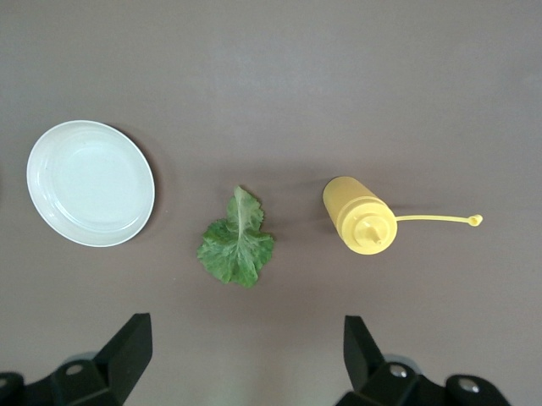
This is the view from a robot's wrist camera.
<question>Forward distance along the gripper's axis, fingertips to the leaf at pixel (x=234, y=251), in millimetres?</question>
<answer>Approximately 363 mm.</answer>
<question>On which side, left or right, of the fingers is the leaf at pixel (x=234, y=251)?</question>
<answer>Left, that's it.</answer>
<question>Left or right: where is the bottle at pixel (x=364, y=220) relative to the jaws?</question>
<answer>Easy: right.</answer>
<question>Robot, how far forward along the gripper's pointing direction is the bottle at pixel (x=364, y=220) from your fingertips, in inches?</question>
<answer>I'd say 7.7 in.</answer>
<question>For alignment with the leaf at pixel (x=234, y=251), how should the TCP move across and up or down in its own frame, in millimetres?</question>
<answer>Shift 49 mm left and 59 mm down.</answer>
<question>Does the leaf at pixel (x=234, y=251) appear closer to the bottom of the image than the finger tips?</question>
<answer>No.</answer>
